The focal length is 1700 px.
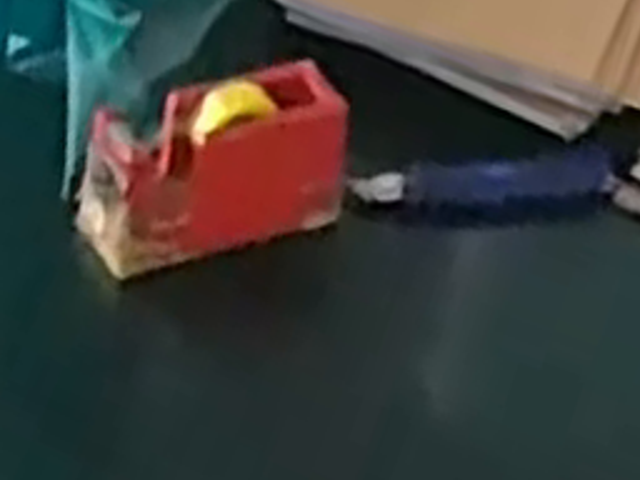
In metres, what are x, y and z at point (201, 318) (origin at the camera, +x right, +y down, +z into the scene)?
(-0.065, 0.043, 0.935)

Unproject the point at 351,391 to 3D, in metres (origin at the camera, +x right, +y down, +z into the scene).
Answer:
(0.018, 0.088, 1.003)

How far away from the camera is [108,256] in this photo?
34.84 inches

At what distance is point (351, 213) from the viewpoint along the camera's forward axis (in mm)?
955

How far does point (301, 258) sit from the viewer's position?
37.29 inches

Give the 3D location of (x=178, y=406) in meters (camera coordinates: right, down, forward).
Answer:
(-0.078, 0.092, 0.946)

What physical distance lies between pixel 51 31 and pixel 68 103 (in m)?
0.057

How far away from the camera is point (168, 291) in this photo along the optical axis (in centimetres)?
91.7

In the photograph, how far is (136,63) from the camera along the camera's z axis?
0.967 metres

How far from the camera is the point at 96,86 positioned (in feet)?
3.136

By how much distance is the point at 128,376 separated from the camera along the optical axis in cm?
92.6

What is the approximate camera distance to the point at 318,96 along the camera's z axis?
91.0 centimetres

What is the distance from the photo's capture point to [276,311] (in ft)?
3.123
